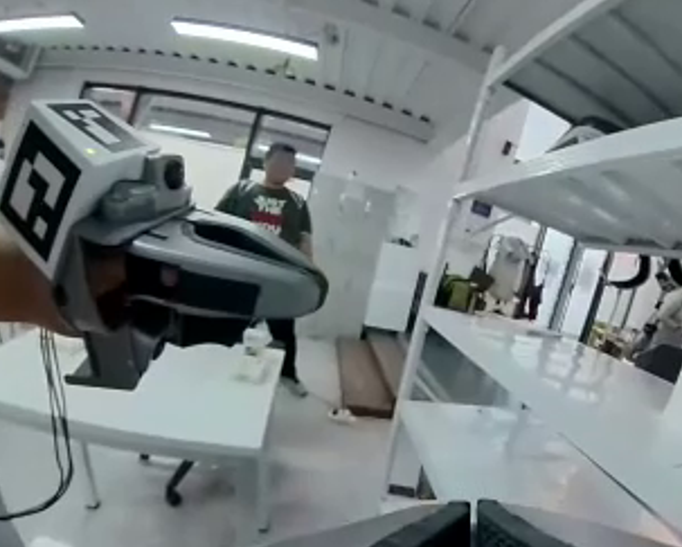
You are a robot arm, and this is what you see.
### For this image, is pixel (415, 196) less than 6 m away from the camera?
yes

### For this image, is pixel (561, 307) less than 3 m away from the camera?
yes

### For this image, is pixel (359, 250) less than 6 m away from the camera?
yes

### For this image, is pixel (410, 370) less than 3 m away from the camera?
yes

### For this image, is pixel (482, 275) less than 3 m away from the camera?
no

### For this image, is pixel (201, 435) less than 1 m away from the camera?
yes

